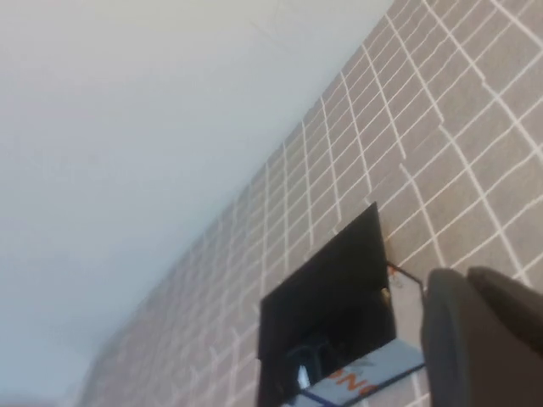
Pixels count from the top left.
please estimate depth for pixel (93, 382)
Answer in centimeters.
It's roughly 127.1 cm from the lens.
please estimate depth for the case located at (327, 297)
Answer in centimeters.
It's roughly 43.5 cm from the lens.
please estimate depth for pixel (361, 220)
Answer in centimeters.
It's roughly 44.5 cm from the lens.
please estimate depth for pixel (310, 119)
Answer in centimeters.
It's roughly 83.7 cm from the lens.
please estimate depth for pixel (283, 341)
Answer in centimeters.
It's roughly 46.1 cm from the lens.
please estimate depth for pixel (65, 19)
Answer in centimeters.
It's roughly 78.0 cm from the lens.
